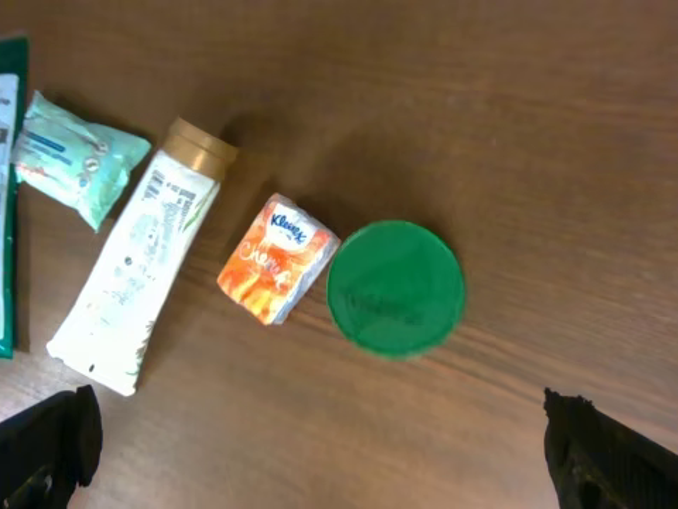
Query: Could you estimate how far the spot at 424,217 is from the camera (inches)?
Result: 12 in
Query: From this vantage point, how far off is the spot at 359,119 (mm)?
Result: 321 mm
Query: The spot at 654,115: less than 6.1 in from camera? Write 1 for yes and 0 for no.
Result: 0
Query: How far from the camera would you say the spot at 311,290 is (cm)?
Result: 32 cm
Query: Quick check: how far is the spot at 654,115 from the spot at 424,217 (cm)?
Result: 14 cm
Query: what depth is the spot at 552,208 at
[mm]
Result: 283 mm
